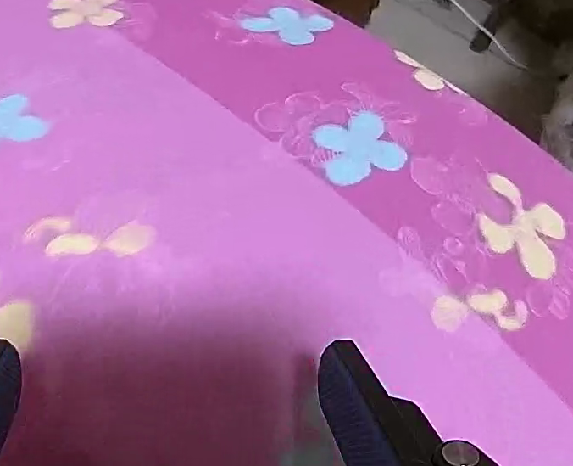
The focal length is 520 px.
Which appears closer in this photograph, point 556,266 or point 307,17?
point 556,266

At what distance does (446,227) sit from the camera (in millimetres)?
190

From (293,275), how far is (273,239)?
15mm

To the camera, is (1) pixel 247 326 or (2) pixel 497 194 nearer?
(1) pixel 247 326

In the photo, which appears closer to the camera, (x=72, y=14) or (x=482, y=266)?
(x=482, y=266)

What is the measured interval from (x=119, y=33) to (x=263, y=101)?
0.08 meters

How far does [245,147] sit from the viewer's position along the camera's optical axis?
0.19 metres

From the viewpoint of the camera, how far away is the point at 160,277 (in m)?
0.15

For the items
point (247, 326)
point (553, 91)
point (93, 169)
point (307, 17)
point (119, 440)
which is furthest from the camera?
point (553, 91)

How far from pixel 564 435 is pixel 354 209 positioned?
10.9 cm

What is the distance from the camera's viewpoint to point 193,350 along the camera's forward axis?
0.14 meters

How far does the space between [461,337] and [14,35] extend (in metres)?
0.23

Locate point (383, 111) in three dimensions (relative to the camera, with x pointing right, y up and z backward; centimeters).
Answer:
(4.4, 5.2, -22.4)

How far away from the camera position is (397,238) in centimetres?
18.2

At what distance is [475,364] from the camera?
0.514ft

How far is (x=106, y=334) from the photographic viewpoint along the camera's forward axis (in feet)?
0.45

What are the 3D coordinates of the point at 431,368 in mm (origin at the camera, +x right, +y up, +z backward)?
(46, -41, -153)

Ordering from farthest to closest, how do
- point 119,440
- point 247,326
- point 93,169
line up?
point 93,169 → point 247,326 → point 119,440

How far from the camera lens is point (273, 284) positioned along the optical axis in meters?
0.16

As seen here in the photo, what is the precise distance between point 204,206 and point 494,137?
145mm

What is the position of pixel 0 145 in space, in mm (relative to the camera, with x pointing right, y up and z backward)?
(-104, 32, -170)

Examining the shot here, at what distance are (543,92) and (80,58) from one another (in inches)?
49.35

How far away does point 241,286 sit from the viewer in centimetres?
15.7
